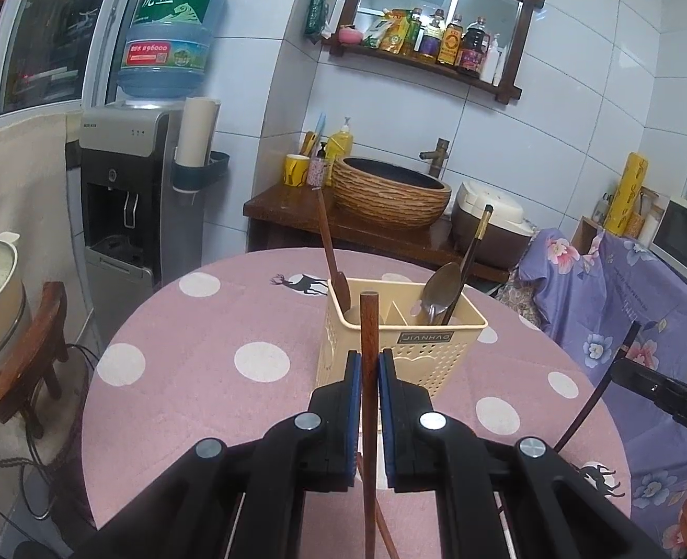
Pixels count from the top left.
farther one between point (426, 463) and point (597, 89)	Point (597, 89).
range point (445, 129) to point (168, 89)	0.984 metres.
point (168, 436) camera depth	0.262 metres.
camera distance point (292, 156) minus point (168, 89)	0.476 metres.
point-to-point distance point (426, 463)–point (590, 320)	1.139 metres.
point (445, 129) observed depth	1.107 metres.
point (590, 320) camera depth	0.849 metres.
